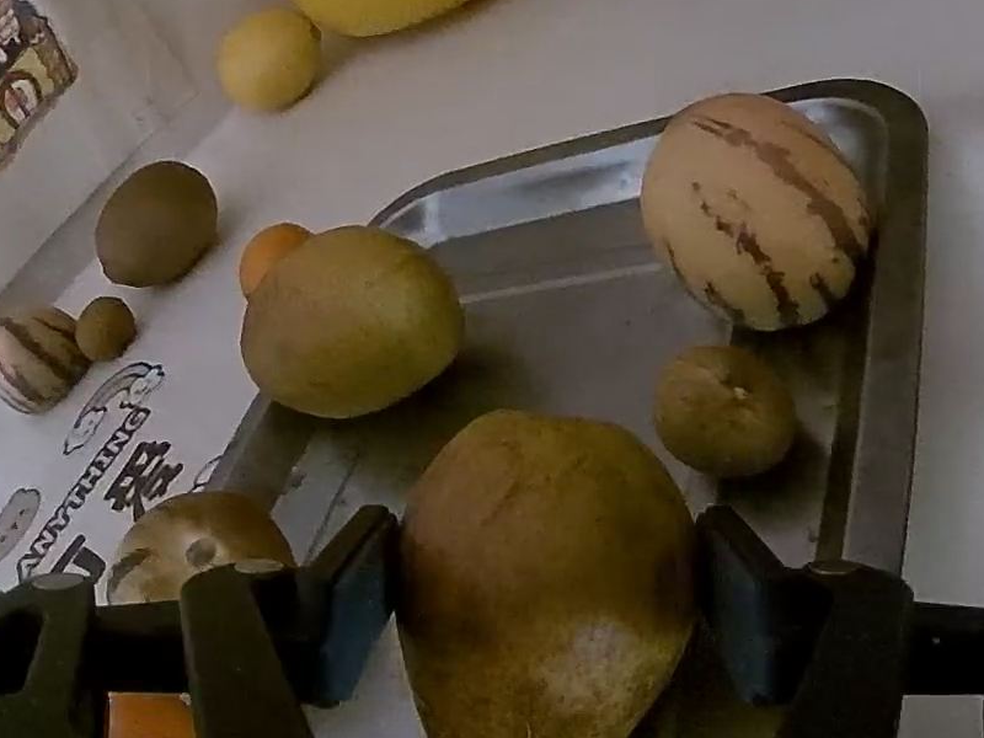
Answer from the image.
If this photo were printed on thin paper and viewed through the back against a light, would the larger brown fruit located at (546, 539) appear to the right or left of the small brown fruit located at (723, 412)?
right

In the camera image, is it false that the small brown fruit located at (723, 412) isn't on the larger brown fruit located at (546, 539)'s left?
no

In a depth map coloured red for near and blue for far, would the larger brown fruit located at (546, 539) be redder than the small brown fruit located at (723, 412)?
yes

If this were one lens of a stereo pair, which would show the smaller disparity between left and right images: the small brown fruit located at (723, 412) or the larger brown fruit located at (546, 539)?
the small brown fruit

